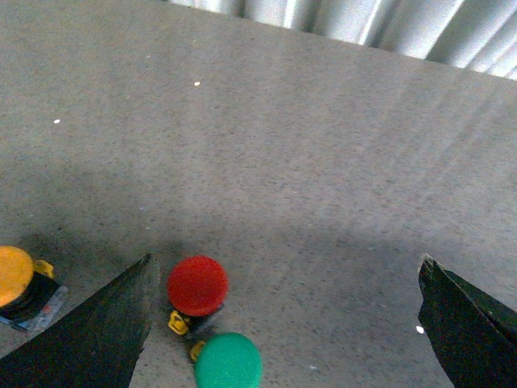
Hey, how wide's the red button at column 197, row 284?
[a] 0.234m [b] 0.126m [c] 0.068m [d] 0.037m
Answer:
d
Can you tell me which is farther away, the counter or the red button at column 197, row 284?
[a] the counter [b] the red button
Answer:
a
